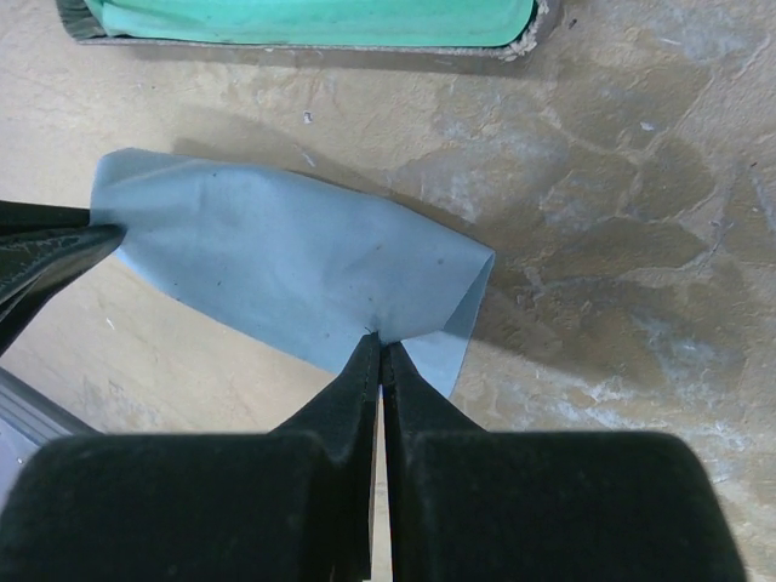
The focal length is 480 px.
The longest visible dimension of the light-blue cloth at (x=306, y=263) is thirteen centimetres.
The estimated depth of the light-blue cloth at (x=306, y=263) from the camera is fifteen centimetres.
